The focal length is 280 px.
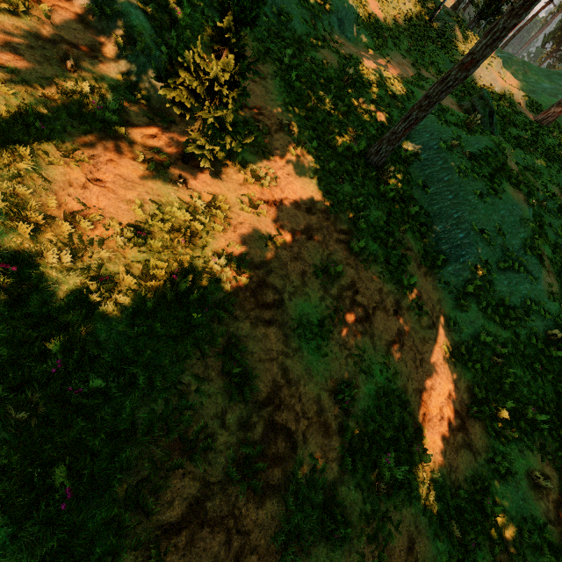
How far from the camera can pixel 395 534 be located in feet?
18.6

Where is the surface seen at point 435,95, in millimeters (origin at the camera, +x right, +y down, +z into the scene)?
(5094, -6139, 9289)

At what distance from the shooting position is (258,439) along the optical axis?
16.6 ft

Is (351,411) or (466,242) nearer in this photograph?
(351,411)

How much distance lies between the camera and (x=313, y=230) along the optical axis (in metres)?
8.50

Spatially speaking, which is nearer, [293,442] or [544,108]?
[293,442]

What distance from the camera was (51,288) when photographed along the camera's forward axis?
4.30 metres

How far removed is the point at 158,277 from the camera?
523cm

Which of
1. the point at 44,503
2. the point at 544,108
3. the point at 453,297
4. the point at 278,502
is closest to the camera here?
the point at 44,503

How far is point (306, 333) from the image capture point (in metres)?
6.71

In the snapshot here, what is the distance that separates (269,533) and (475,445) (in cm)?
684

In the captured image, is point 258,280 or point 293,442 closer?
point 293,442

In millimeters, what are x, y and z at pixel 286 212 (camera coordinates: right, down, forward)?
(166, -1973, 8148)

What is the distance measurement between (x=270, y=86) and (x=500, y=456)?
14339 millimetres

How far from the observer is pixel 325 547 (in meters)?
4.92

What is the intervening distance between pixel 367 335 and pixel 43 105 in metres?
8.78

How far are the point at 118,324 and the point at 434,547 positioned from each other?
791cm

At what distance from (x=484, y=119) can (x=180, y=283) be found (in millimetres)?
21394

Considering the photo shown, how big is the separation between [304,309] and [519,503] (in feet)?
25.9

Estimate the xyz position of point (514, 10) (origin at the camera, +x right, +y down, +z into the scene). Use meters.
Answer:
(6.24, -7.25, 7.52)

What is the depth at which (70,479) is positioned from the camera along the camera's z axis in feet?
11.2

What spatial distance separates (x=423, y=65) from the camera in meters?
20.4

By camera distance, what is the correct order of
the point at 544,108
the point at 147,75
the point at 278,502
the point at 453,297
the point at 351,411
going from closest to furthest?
1. the point at 278,502
2. the point at 351,411
3. the point at 147,75
4. the point at 453,297
5. the point at 544,108
